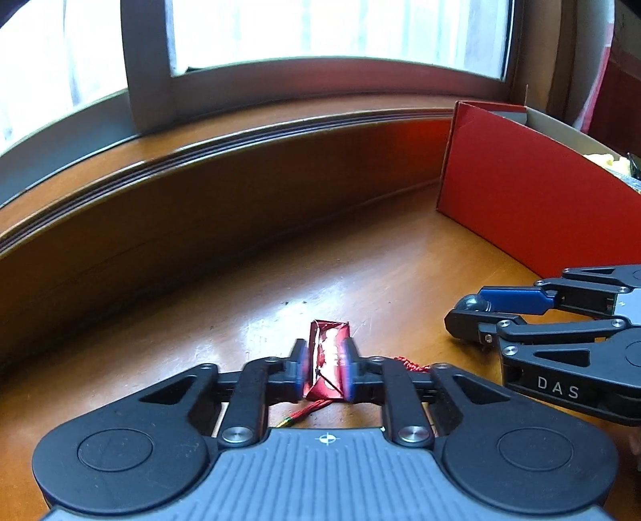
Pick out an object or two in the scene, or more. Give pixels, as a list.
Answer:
- crinkled red foil packet (327,361)
- knotted red cord (408,365)

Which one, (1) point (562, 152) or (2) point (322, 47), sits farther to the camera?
(2) point (322, 47)

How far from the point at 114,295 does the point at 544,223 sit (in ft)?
1.172

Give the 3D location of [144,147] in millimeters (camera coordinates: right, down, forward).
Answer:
(-144, -99, 190)

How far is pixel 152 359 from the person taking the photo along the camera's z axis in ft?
0.539

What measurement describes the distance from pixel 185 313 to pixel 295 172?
0.135 metres

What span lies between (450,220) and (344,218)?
110mm

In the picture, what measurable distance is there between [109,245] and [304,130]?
16.7 centimetres

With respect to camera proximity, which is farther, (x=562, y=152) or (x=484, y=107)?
(x=484, y=107)

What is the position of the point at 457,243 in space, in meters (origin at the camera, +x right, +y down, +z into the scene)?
(0.119, -0.027, 0.258)

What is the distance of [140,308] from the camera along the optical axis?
193mm

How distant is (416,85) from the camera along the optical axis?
377mm

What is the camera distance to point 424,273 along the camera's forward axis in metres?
0.227

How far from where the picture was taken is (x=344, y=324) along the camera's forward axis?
0.599 feet

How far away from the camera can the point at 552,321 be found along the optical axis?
0.192 metres

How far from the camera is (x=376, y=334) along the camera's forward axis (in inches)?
7.32

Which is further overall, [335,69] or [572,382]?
[335,69]

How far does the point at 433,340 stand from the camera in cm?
18.3
